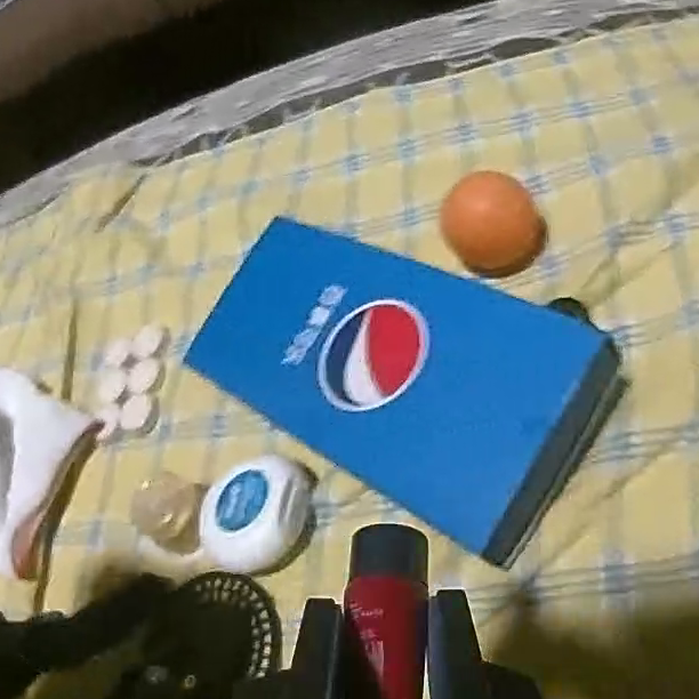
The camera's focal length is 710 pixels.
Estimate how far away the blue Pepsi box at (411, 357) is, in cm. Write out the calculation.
True size ~ 7.3 cm
Endpoints: (342, 467), (462, 278)
Apparent size = sqrt((462 - 342)**2 + (467 - 278)**2) = 224 px
Depth = focal length * true size / apparent size = 710 * 7.3 / 224 = 23.1 cm
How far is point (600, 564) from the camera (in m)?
0.208
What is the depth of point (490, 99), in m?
0.315
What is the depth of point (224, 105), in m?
0.405
